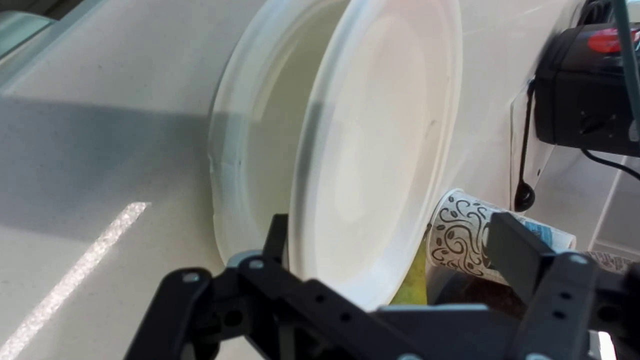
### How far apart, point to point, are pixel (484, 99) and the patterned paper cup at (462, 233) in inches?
5.8

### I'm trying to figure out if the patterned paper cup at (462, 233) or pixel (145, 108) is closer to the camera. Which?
pixel (145, 108)

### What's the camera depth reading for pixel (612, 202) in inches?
23.0

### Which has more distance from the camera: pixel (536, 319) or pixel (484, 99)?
pixel (484, 99)

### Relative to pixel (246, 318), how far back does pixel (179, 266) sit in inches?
2.5

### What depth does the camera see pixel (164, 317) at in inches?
3.6

